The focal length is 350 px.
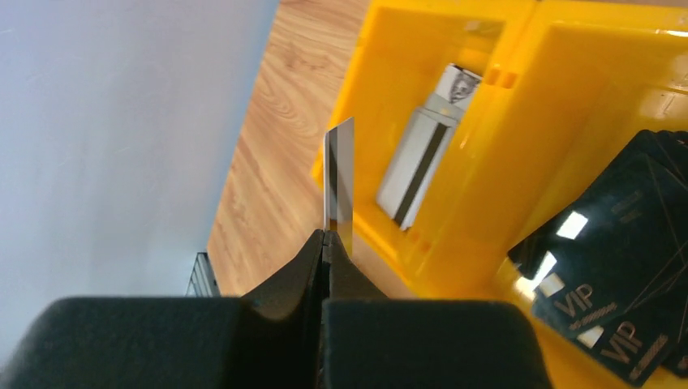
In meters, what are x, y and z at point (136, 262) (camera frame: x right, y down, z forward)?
(-0.415, 0.142, 0.705)

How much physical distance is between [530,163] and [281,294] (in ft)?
0.511

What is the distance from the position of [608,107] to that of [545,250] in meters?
0.082

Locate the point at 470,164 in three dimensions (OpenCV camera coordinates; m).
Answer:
(0.061, -0.013, 0.164)

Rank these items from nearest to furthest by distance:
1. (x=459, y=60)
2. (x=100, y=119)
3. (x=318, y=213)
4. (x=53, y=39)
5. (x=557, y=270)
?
(x=557, y=270) < (x=459, y=60) < (x=318, y=213) < (x=53, y=39) < (x=100, y=119)

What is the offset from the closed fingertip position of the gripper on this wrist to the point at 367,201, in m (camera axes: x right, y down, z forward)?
(0.029, -0.012, 0.155)

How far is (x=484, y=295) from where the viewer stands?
217 millimetres

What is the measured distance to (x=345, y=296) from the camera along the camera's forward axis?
7.9cm

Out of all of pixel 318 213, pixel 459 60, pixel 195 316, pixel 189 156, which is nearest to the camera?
pixel 195 316

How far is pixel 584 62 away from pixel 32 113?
651 millimetres

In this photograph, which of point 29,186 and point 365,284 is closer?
point 365,284

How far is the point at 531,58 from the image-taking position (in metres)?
0.146

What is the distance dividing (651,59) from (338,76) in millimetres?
301

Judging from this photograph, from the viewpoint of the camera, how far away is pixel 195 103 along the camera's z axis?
1.952 feet

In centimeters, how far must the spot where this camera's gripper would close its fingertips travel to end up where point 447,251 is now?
7.1

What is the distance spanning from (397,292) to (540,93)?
195 millimetres

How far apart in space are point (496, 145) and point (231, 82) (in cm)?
54.2

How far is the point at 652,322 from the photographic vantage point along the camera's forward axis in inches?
6.12

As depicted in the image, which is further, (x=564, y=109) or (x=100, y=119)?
(x=100, y=119)

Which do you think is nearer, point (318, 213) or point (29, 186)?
point (318, 213)

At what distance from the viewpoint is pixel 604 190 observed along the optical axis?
0.173 metres

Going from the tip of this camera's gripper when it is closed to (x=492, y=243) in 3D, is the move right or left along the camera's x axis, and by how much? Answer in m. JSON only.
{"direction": "right", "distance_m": 0.093}

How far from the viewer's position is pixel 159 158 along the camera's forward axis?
2.021 ft

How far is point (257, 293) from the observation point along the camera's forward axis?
0.081 metres

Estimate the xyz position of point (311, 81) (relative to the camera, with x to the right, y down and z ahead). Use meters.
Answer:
(-0.037, -0.141, 0.444)

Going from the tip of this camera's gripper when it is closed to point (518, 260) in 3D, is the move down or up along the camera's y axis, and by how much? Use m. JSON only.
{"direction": "down", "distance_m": 0.020}

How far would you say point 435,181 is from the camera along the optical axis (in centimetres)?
18.0
